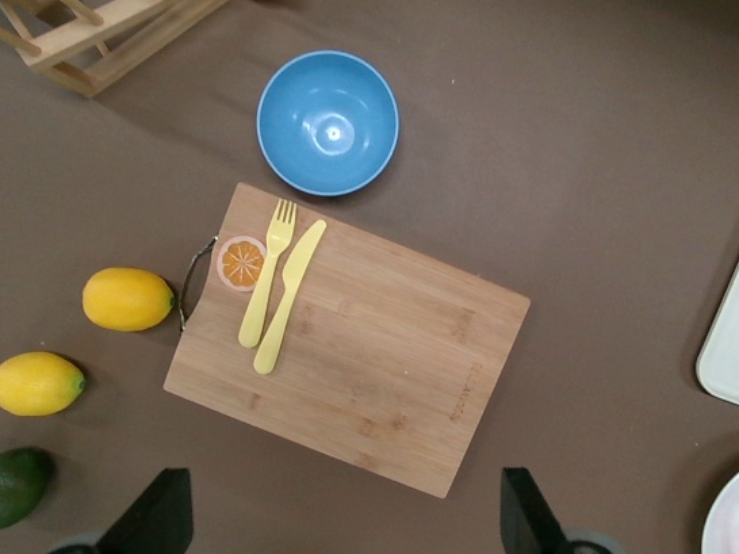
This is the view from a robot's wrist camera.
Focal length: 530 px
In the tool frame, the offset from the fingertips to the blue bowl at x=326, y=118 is 4.5 cm left, 19.3 cm up and 38.5 cm forward.
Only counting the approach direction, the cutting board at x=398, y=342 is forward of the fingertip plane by 38.6 cm.
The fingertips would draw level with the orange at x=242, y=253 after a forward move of 38.5 cm.
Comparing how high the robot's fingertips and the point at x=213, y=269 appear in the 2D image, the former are lower.
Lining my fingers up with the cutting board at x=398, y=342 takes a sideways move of 2.8 cm right.
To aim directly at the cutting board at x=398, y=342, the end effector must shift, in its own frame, down.
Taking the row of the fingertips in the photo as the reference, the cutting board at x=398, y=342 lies above it.
